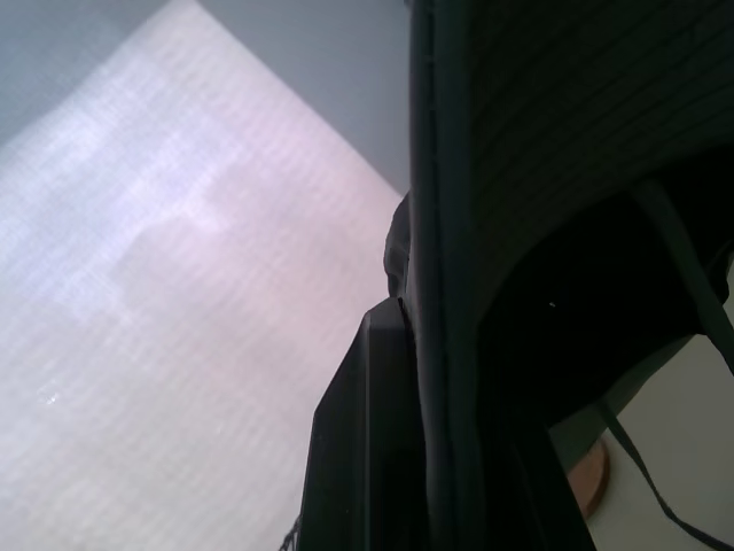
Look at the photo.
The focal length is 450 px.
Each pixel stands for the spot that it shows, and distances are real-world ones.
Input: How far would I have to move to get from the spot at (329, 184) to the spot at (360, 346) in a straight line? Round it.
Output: about 48 cm
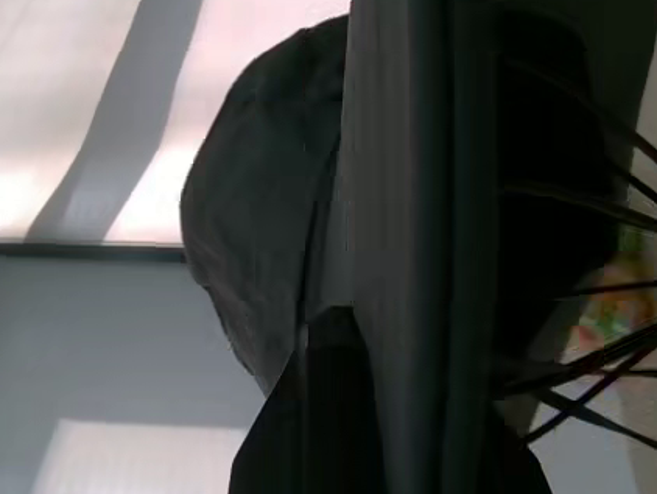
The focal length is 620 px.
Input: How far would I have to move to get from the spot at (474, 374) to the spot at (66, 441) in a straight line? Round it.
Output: about 94 cm
